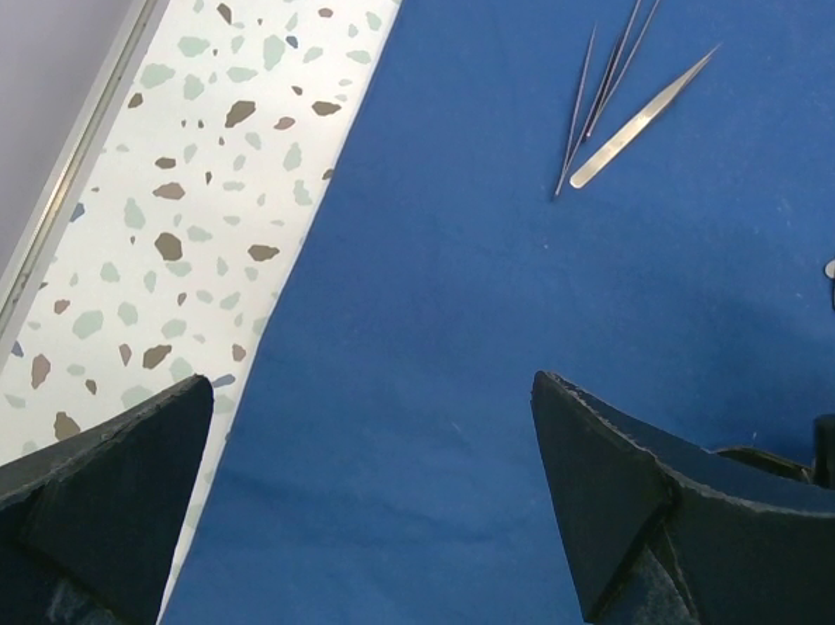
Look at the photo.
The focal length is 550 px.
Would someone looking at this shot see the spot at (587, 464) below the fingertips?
yes
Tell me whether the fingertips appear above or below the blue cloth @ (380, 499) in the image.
above
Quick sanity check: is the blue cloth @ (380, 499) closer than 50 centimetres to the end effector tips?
yes
